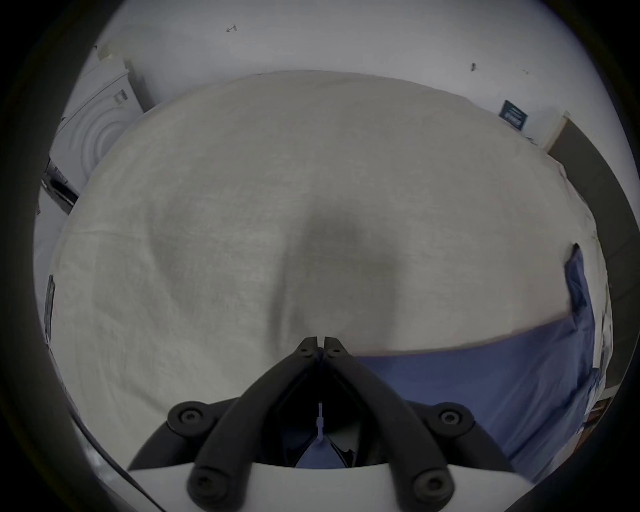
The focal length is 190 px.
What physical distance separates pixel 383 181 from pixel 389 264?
91 millimetres

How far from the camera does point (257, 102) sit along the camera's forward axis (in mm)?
284

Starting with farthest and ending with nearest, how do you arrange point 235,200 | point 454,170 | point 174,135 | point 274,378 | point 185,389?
point 174,135
point 454,170
point 235,200
point 185,389
point 274,378

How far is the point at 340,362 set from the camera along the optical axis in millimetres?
78

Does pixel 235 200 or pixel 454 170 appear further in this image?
pixel 454 170

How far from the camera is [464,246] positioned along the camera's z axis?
0.149 meters

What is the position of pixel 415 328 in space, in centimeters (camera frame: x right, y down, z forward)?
(7.1, 5.3, 12.3)

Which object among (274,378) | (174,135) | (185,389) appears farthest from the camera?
(174,135)

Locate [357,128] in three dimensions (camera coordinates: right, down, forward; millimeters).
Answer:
(52, -180, 223)

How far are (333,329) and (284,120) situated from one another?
0.286 metres

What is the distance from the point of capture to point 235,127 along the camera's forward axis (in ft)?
0.779

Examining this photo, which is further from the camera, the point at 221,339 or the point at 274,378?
the point at 221,339

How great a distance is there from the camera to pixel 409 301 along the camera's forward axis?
0.132 meters

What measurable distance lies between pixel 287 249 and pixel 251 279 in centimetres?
3.7

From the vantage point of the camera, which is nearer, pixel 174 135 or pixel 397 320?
pixel 397 320

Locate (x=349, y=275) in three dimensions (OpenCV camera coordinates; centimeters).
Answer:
(2.1, 1.4, 14.0)

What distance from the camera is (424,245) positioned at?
0.150m

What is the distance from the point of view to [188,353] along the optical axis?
0.114m

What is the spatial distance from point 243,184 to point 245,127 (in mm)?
139

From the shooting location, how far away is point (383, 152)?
0.653 ft

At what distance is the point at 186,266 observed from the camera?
143 mm

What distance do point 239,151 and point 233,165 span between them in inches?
1.13

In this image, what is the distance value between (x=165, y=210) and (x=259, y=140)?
0.149 meters
